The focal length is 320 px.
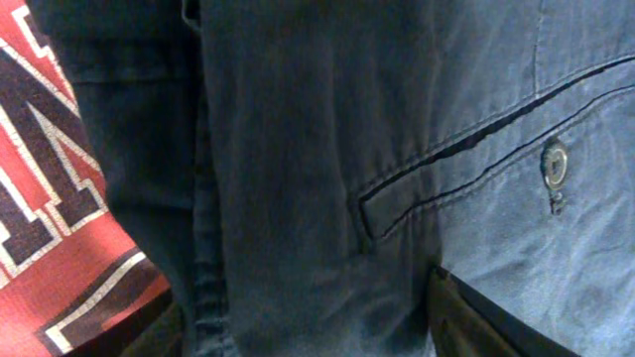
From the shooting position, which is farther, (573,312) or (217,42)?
(573,312)

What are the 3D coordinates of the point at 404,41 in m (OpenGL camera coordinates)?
(0.021, 0.031, -0.074)

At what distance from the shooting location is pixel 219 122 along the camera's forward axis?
6.4 centimetres

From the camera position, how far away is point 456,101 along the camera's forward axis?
8.4 cm

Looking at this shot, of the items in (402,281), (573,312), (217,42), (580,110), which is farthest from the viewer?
(573,312)

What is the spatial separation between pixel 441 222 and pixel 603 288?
4.68 inches

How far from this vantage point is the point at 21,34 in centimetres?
6.4

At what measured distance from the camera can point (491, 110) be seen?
92 mm

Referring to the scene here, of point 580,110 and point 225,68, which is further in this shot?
point 580,110

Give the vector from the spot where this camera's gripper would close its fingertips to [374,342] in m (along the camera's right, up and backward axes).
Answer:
(0.016, -0.009, 0.010)

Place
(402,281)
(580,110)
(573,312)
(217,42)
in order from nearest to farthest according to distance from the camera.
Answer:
1. (217,42)
2. (402,281)
3. (580,110)
4. (573,312)

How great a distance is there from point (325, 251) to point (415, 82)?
4.5 cm

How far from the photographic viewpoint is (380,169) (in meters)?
0.077

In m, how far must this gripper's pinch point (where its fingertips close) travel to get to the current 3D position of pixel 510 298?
0.072

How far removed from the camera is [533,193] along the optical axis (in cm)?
10.2

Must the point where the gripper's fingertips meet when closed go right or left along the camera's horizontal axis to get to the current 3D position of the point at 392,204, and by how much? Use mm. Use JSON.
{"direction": "right", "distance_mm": 19}

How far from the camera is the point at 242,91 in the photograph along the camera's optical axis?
63mm

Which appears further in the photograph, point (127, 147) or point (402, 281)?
point (402, 281)

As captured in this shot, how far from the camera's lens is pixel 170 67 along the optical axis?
6.3 cm

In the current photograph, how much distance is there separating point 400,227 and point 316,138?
0.032 metres

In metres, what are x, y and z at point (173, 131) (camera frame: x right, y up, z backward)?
(-0.029, 0.009, -0.065)

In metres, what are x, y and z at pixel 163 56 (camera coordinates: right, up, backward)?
(-0.029, 0.024, -0.062)

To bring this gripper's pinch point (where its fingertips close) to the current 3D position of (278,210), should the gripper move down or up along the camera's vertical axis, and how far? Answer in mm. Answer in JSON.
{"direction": "up", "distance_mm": 28}

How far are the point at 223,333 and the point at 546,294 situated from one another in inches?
4.79

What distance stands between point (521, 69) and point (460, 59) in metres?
0.027

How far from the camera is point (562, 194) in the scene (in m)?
0.109

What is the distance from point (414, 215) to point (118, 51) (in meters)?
0.074
